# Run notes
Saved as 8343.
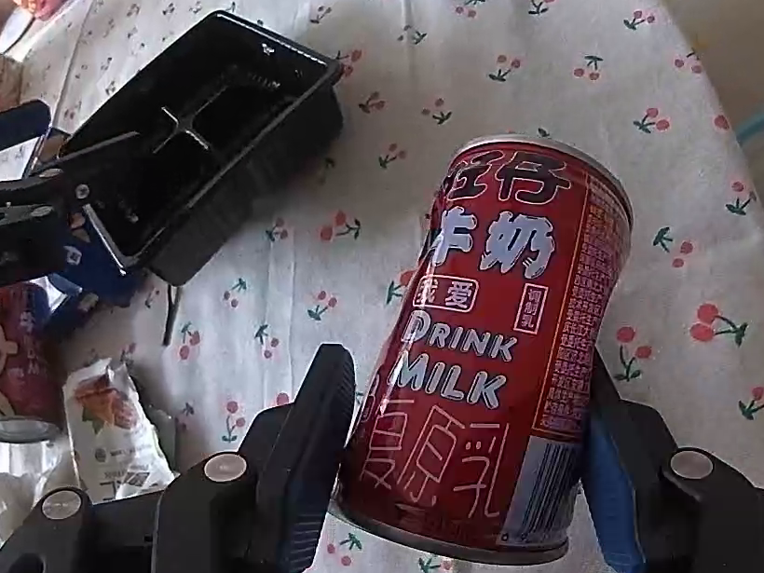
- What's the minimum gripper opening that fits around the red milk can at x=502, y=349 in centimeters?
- 3.5 centimetres
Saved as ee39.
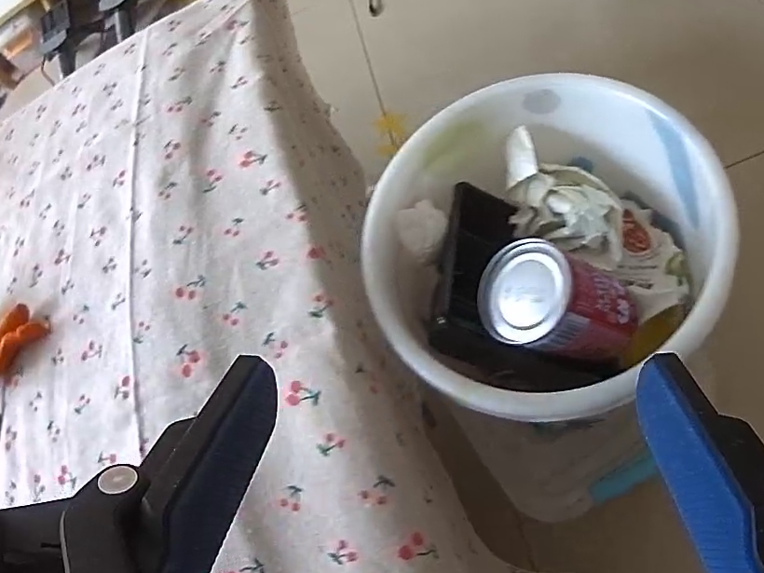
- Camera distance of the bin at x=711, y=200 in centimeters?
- 26.1 centimetres
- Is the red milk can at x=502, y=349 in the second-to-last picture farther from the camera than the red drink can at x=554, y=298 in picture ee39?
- no
